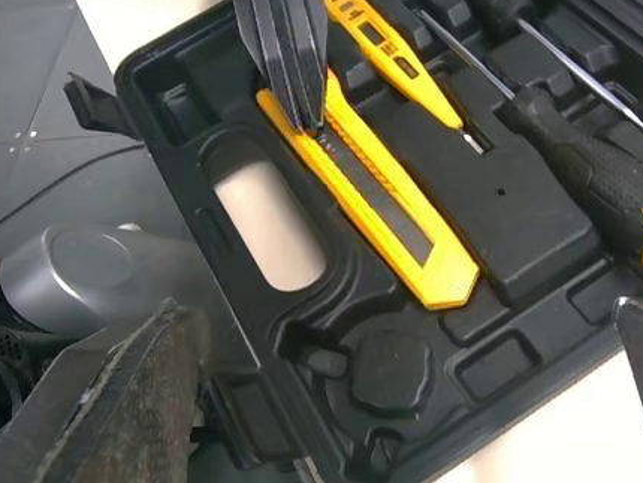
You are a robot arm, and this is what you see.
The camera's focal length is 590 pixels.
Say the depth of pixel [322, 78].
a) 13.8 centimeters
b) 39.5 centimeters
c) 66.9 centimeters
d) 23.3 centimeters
d
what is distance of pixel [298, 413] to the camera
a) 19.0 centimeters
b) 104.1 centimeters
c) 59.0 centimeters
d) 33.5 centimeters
a
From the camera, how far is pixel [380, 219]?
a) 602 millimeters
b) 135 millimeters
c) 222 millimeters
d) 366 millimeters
c
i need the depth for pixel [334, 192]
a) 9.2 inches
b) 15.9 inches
a
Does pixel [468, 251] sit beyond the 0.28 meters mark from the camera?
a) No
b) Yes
a
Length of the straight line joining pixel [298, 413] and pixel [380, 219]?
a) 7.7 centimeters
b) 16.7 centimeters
a
